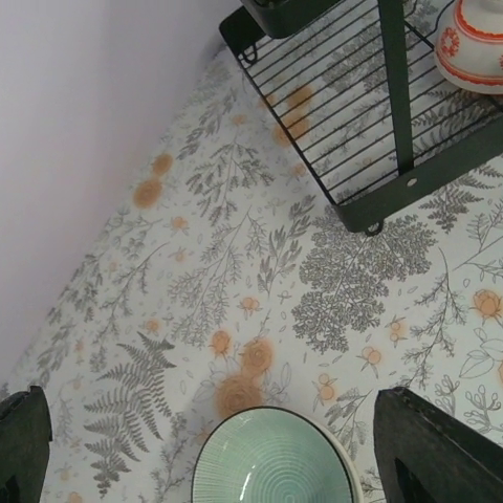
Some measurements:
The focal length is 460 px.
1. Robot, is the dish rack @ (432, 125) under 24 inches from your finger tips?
Yep
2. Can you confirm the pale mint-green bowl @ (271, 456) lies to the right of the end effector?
Yep
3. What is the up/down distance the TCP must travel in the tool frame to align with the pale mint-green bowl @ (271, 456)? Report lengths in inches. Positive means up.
-8.1
